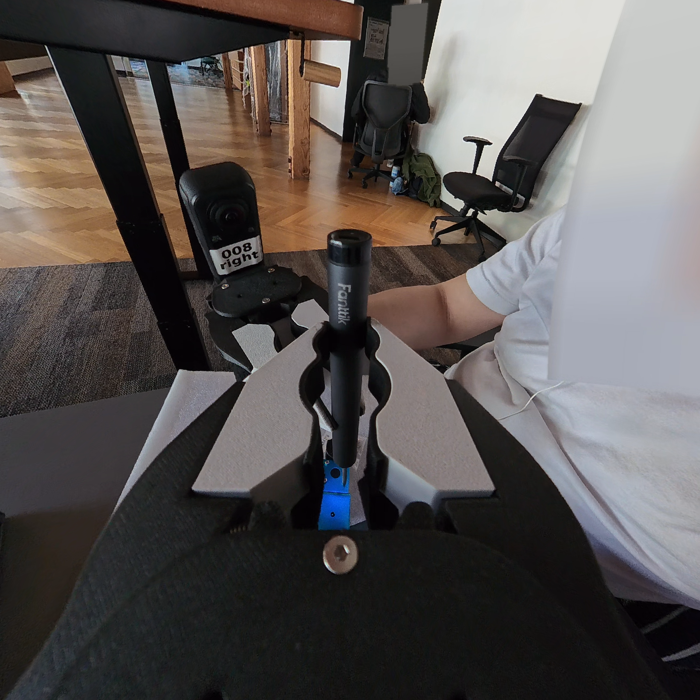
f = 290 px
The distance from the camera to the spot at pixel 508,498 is 0.06 m.
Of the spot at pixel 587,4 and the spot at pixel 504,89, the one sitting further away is the spot at pixel 504,89.
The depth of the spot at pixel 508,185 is 2.27 m.
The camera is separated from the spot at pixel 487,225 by 2.70 m.
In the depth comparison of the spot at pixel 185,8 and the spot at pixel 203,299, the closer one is the spot at pixel 185,8.
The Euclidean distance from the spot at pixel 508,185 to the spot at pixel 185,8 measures 2.52 m.
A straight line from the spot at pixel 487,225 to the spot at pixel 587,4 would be 1.33 m long.
